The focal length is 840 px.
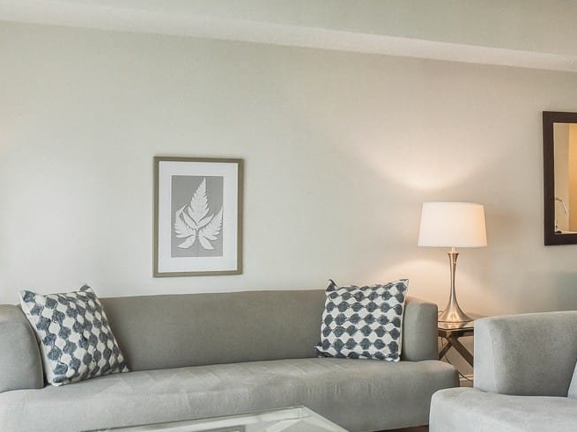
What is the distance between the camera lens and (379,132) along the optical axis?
200 inches

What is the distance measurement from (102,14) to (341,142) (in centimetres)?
153

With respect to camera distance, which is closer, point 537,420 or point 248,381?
point 537,420

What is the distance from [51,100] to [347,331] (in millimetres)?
1924

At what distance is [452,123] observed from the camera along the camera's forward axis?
5278 millimetres

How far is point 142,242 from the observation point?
453 centimetres

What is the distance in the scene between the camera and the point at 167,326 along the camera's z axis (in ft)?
13.9

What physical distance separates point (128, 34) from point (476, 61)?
6.99 feet

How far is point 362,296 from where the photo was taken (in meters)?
4.47

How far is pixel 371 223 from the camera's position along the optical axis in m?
5.03

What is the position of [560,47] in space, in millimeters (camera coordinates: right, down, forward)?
(1621, -988, 5003)

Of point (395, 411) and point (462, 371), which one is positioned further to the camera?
point (462, 371)

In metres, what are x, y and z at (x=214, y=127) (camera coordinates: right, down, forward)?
(-0.40, -0.48, 4.68)

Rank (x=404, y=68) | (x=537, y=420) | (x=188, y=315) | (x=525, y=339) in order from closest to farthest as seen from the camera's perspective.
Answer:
(x=537, y=420), (x=525, y=339), (x=188, y=315), (x=404, y=68)

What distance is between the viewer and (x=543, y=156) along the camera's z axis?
18.1 feet

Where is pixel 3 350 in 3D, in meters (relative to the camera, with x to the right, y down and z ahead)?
(-1.22, 0.58, 3.61)

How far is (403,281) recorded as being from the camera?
448 cm

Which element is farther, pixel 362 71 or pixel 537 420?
pixel 362 71

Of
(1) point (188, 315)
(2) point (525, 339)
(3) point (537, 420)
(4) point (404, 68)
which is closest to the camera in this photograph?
(3) point (537, 420)

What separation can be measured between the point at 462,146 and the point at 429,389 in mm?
1808

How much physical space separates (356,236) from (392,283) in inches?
22.4

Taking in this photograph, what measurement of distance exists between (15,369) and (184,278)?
4.00 ft

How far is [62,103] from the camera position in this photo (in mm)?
4401
